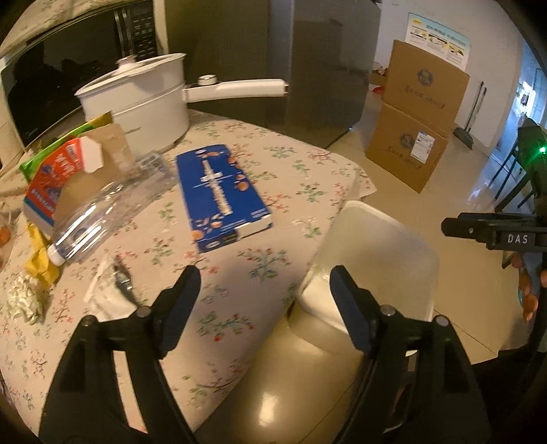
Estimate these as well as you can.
Looking at the point at 322,145 and the point at 259,382, the camera sits closer to the point at 259,382.
Measured from the camera, the closer of the point at 180,361 and the point at 173,276 is the point at 180,361.
The depth of the point at 232,361 is 15.7cm.
Of the point at 301,356 and the point at 386,370, the more distant from the viewpoint is the point at 301,356.
The segment joining the point at 322,145 and the point at 386,370 has a length of 87.8cm.
